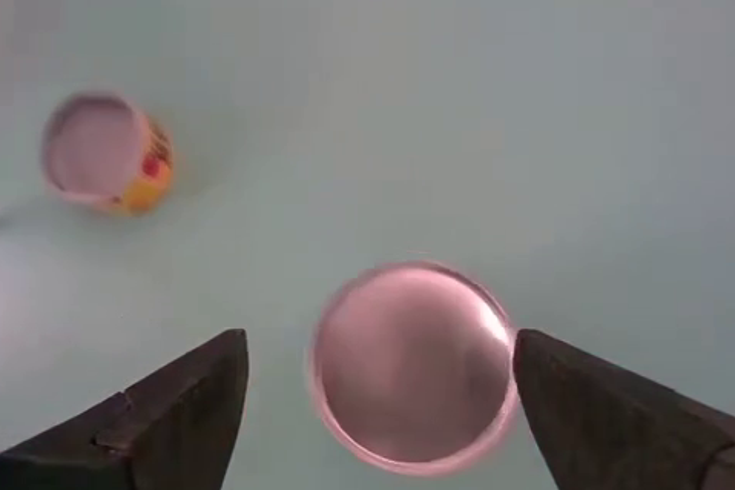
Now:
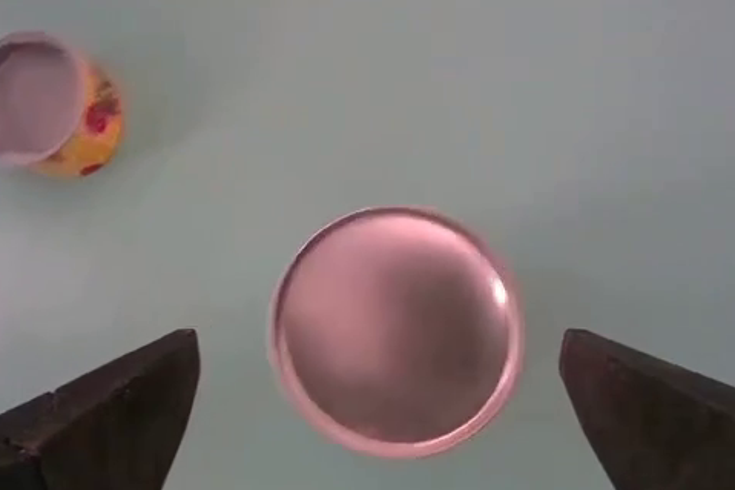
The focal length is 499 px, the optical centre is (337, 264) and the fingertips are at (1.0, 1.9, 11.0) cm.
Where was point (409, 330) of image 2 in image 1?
[426, 368]
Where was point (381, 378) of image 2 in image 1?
[399, 408]
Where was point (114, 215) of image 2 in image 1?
[161, 250]
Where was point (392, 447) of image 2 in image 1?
[404, 466]
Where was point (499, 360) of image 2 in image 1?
[499, 395]
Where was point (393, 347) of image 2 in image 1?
[411, 382]
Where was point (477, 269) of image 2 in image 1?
[487, 320]
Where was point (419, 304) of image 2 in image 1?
[436, 348]
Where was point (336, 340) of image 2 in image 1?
[364, 373]
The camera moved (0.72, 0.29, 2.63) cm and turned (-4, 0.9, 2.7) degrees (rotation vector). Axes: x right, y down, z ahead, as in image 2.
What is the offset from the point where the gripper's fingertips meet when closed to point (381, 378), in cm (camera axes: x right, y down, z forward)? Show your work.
Match in image 1: (399, 408)
Lens distortion: small
With the camera's turn undone = (399, 408) rotated by (4, -0.9, -2.7) degrees = (396, 368)
Disparity in x = 396 - 381 = 15 px
Pixels from centre = 396 - 337 = 59 px
Depth = (focal length * move right - pixels from centre * move ahead) / disparity = (499 * 0.72 - 59 * 2.63) / 15 = (359.28 - 155.17) / 15 = 204.11 / 15 = 13.6 cm
Right of the camera = (x - centre x) * depth / focal length = (381 - 337) * 13.6 / 499 = 1.2 cm
Down from the camera = (y - centre y) * depth / focal length = (378 - 264) * 13.6 / 499 = 3.1 cm
From the fingertips = (right, down, depth) - fingertips = (1.2, 3.1, 13.6) - (1.0, 1.9, 11.0) = (0.2, 1.2, 2.6) cm
Between the fingers? no
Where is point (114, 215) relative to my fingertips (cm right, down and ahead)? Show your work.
Match in image 1: (161, 250)
Lens distortion: small
With the camera's turn undone = (161, 250) rotated by (4, -0.9, -2.7) degrees = (150, 223)
Disparity in x = 150 - 114 = 36 px
Pixels from centre = 150 - 337 = -187 px
Depth = (focal length * move right - pixels from centre * move ahead) / disparity = (499 * 0.72 - (-187) * 2.63) / 36 = (359.28 - (-491.81)) / 36 = 851.09 / 36 = 23.6 cm
Right of the camera = (x - centre x) * depth / focal length = (114 - 337) * 23.6 / 499 = -10.5 cm
Down from the camera = (y - centre y) * depth / focal length = (215 - 264) * 23.6 / 499 = -2.3 cm
From the fingertips = (right, down, depth) - fingertips = (-10.5, -2.3, 23.6) - (1.0, 1.9, 11.0) = (-11.5, -4.2, 12.6) cm
Between the fingers? no
